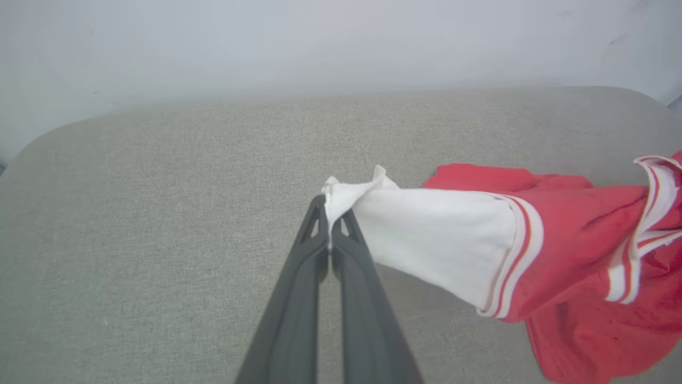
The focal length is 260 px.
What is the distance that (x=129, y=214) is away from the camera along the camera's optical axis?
0.261 meters

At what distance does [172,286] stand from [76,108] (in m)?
0.512

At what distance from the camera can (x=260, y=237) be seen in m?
0.254

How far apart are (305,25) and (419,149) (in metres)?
0.295

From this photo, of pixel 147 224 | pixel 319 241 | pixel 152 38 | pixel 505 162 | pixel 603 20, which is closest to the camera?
pixel 319 241

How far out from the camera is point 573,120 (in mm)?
391

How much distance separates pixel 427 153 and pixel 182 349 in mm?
316

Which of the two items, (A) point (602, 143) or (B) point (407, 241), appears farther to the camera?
(A) point (602, 143)

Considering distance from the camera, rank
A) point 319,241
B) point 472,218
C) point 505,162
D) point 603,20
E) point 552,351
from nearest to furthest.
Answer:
point 319,241 → point 472,218 → point 552,351 → point 505,162 → point 603,20

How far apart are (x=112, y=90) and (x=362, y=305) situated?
24.71 inches

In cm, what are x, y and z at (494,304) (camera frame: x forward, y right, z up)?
(13.7, 8.4, -6.5)

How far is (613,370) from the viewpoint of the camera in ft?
0.640

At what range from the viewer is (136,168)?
0.296 m

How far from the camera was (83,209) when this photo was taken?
26.4 centimetres

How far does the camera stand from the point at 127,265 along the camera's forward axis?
0.233 m

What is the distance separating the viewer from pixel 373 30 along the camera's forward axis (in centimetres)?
45.9

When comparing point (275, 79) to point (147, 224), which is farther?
point (275, 79)

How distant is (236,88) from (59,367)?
464 millimetres

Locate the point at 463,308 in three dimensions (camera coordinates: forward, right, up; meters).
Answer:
(0.229, 0.112, -0.111)

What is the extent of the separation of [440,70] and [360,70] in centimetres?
17.6

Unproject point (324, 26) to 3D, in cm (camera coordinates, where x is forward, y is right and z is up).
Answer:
(44.2, -2.4, 27.0)

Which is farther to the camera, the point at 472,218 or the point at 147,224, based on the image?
the point at 147,224

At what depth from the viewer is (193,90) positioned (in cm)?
49.8
